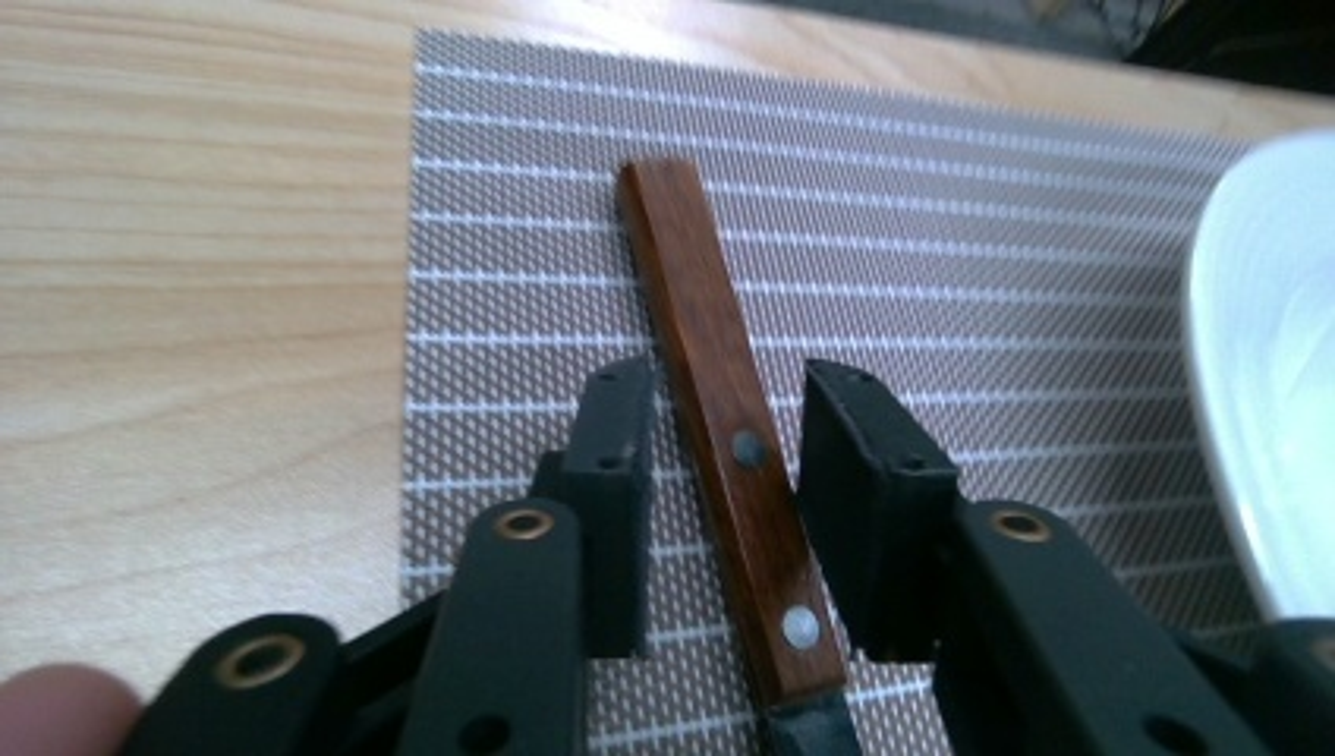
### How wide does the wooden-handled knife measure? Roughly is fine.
About 13 mm.

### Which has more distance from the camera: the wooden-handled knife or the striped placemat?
The striped placemat.

